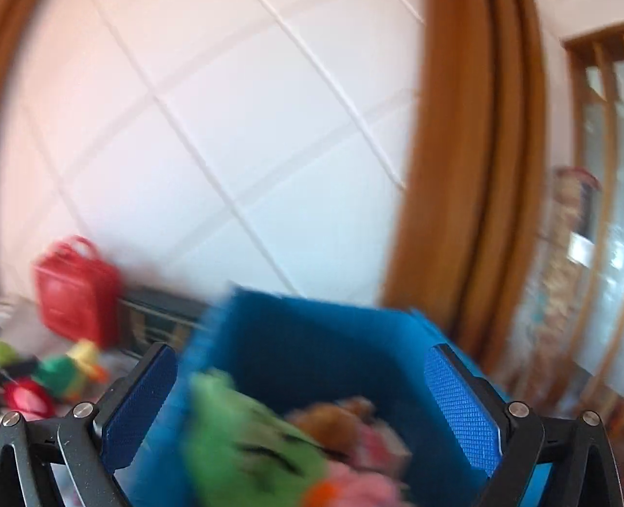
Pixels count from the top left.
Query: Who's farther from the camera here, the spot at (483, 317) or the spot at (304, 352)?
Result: The spot at (483, 317) sits farther back.
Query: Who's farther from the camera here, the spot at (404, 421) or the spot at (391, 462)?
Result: The spot at (404, 421) sits farther back.
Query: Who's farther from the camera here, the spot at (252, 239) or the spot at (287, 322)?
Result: The spot at (252, 239) sits farther back.
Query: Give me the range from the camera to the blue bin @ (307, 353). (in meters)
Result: 0.618 m from the camera.
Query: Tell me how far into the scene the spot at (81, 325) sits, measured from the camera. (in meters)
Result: Maybe 0.597 m.
